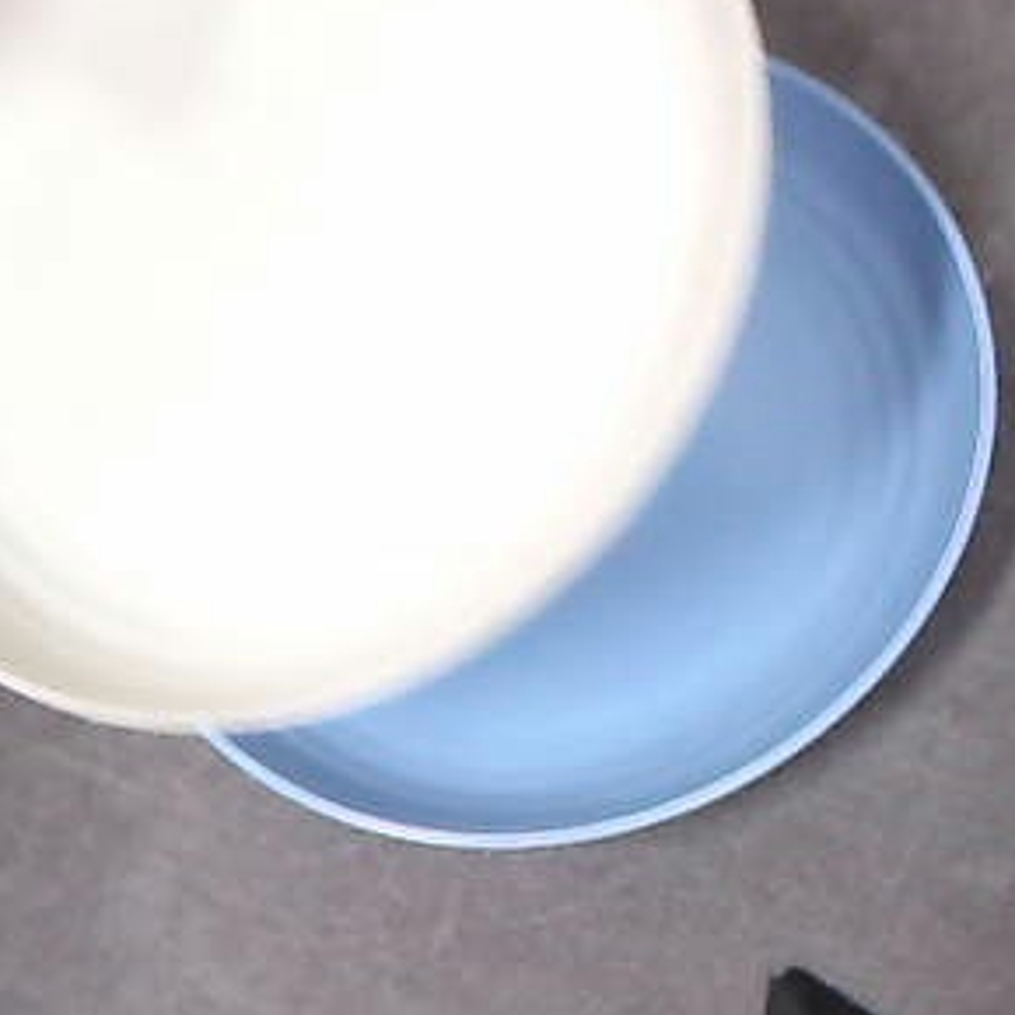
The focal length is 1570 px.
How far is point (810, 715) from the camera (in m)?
0.318
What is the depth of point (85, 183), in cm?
31.5
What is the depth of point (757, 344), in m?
0.365
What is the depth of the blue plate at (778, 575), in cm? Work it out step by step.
Actual span ≈ 17.1 cm
Edges: (439, 840), (952, 221)
Apparent span = √((952 - 439)² + (840 - 221)²) = 804 px
Distance = focal length × actual span / apparent span = 1570 × 17.1 / 804 = 33.4 cm
